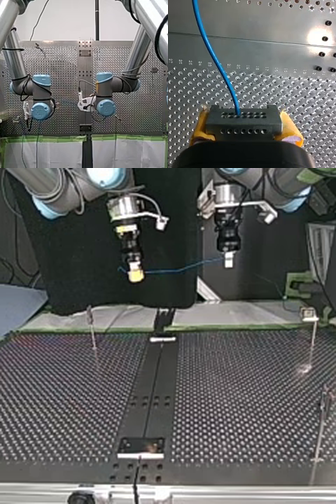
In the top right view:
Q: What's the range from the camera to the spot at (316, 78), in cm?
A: Maybe 45.6 centimeters.
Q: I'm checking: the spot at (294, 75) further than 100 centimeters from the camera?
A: No.
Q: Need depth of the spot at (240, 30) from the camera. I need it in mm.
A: Roughly 418 millimeters.
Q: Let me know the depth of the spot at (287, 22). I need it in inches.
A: I'd estimate 16.5 inches.
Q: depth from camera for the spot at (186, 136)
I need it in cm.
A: It's roughly 47.8 centimeters from the lens.
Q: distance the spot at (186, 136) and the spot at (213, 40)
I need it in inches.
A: It's about 9.1 inches.
